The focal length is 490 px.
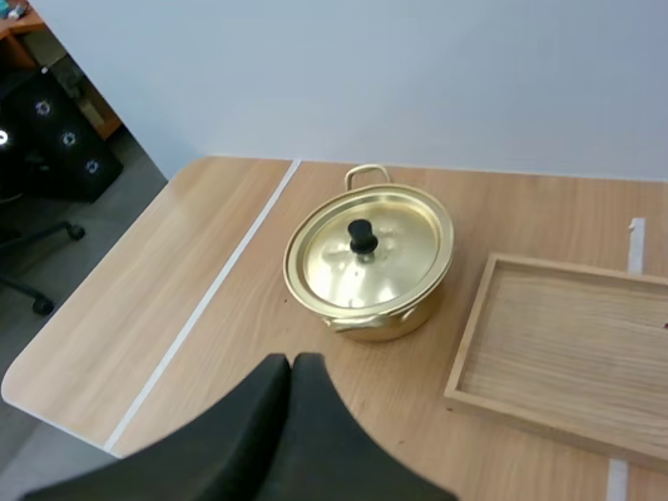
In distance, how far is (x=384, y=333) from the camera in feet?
1.502

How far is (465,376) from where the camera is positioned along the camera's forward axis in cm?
42.2

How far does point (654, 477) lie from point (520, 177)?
344 mm

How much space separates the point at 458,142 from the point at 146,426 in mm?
471

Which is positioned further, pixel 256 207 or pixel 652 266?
pixel 256 207

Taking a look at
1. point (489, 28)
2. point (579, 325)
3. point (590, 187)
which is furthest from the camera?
point (590, 187)

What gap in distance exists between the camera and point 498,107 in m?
0.523

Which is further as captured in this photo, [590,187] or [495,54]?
[590,187]

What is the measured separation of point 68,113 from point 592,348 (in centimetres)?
235.7

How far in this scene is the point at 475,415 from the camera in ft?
1.324

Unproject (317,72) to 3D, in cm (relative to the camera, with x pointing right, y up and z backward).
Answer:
(-2.0, 21.9, -59.0)

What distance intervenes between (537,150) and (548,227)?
9.6cm

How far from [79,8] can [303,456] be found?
782mm

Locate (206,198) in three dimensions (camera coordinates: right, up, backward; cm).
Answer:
(-19.5, 8.0, -74.6)

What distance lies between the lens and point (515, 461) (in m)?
0.373

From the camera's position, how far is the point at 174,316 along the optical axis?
59.6cm

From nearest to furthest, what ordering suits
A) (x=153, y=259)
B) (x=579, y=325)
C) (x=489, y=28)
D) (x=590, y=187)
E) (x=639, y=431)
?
(x=639, y=431), (x=579, y=325), (x=489, y=28), (x=590, y=187), (x=153, y=259)

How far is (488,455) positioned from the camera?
38.2 centimetres

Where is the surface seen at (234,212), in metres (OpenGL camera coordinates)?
(-0.141, 0.055, -0.699)

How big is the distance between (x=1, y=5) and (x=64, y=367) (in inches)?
93.19

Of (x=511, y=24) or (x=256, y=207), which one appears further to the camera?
(x=256, y=207)

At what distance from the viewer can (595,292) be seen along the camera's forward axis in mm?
435

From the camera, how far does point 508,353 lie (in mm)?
424
